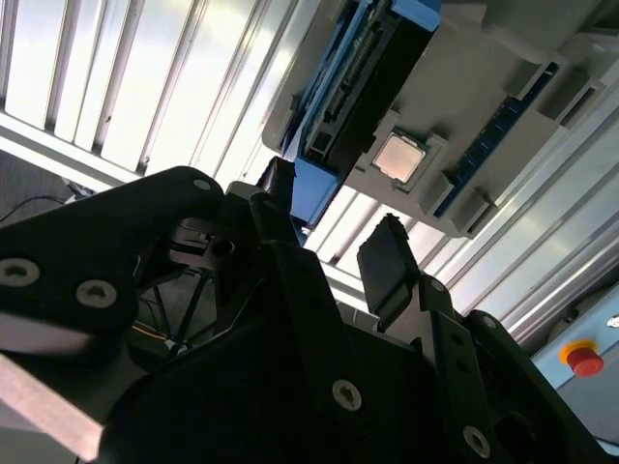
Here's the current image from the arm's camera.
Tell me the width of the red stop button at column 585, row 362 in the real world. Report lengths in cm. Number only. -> 2.8
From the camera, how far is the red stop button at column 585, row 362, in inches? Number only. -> 14.6
